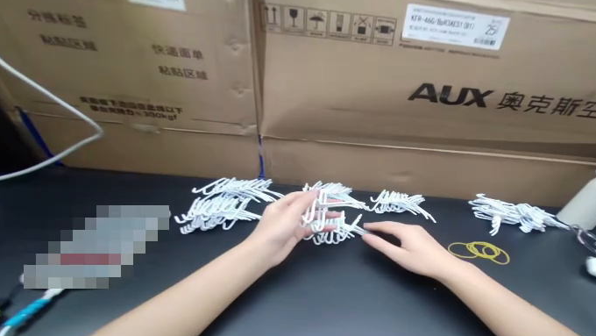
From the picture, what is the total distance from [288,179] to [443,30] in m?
0.402

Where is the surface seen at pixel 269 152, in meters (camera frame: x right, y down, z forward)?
(-0.048, -0.034, 0.551)

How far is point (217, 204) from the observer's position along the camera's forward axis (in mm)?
444

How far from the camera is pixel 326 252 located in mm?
360

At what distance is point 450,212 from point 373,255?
0.228 meters

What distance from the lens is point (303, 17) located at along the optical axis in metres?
0.420

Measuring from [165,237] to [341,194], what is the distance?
27.8 centimetres

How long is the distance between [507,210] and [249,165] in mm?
505

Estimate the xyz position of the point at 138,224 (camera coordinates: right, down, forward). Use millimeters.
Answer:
(-210, 106, 423)

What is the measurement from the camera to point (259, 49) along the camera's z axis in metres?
0.458

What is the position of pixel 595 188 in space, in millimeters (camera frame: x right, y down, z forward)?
(536, 42, 392)

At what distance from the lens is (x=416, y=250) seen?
29.4cm

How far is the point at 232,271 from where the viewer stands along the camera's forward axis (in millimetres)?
270

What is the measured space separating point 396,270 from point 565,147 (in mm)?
473

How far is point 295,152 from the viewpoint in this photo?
0.542 meters

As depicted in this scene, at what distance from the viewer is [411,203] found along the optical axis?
1.561 ft

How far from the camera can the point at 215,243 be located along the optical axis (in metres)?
0.442

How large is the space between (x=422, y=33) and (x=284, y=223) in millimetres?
385
